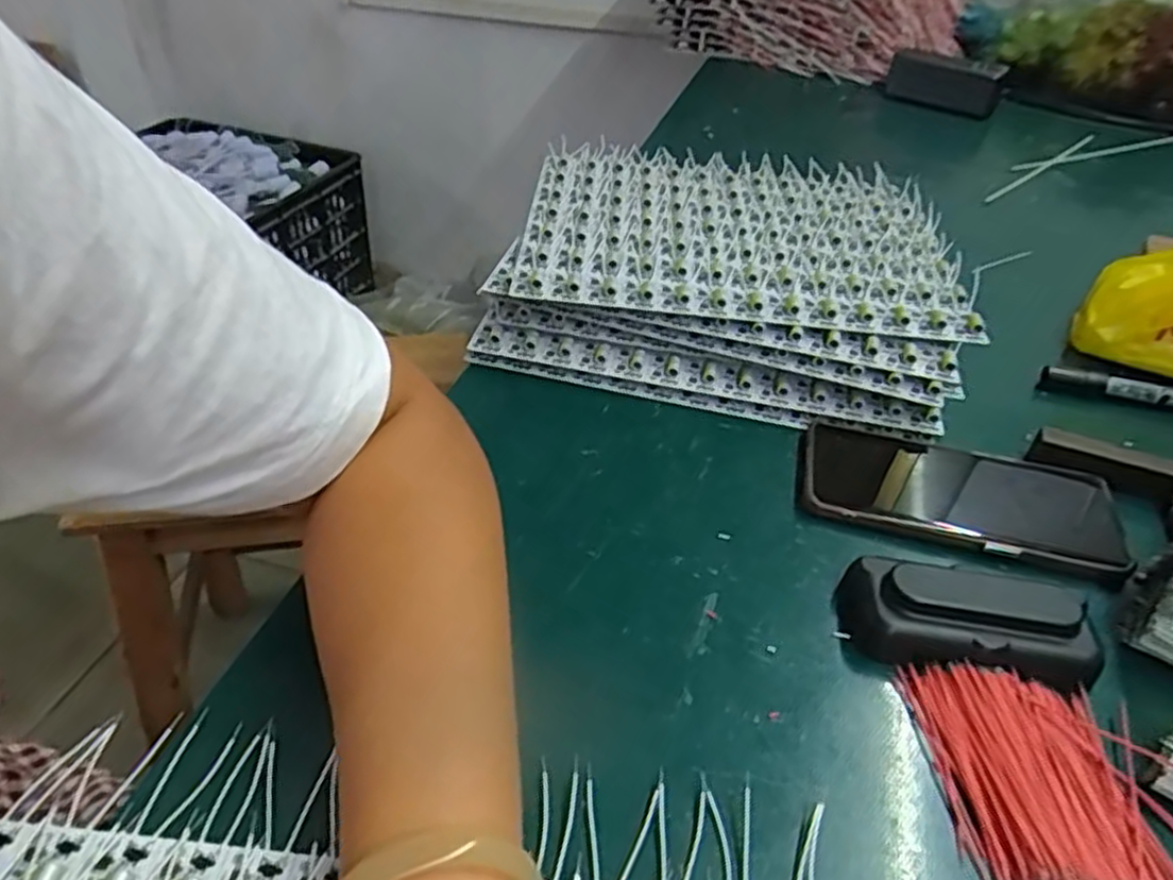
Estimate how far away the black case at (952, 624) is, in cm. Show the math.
Opposite edges: (834, 602), (1101, 644)
Physical span: about 12.1 cm
Apparent span = sqrt((1101 - 834)^2 + (644 - 602)^2) = 270 px
Focal length: about 800 px
Distance = focal length * physical span / apparent span = 800 * 12.1 / 270 = 35.9 cm
